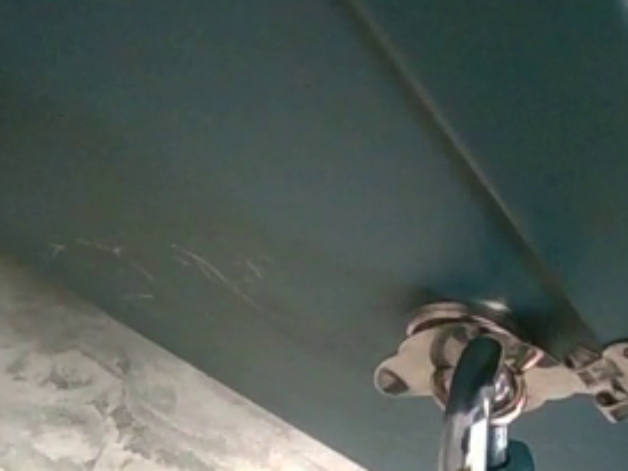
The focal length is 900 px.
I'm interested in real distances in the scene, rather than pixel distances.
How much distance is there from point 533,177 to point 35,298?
0.261 feet

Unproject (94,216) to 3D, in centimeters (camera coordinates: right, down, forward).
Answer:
(-2.0, -0.2, 8.8)

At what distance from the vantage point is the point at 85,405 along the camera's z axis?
0.419 ft

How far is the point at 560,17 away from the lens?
4.8 cm

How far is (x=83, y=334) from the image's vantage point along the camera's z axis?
12.7 cm

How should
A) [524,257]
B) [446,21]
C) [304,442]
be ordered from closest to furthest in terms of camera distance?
[446,21] < [524,257] < [304,442]

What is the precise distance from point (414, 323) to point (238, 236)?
1.9 cm

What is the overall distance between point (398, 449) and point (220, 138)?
0.083 m

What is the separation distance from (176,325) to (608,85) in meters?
0.071

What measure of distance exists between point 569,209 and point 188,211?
0.115ft

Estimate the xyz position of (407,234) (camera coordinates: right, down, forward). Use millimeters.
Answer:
(8, 0, 75)

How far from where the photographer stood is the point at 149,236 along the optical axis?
0.089 metres

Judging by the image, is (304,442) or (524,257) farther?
(304,442)

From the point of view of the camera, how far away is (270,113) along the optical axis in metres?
0.065

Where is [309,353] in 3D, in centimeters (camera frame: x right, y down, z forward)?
(0.0, 1.4, 10.8)

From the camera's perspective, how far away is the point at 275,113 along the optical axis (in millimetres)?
65

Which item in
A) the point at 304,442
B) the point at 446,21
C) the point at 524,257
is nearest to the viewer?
the point at 446,21

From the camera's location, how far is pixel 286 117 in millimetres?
65

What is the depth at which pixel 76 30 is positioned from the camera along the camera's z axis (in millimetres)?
63

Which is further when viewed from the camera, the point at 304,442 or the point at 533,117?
the point at 304,442

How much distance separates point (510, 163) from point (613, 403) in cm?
4.1

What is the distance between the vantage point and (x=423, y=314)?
8.5 centimetres
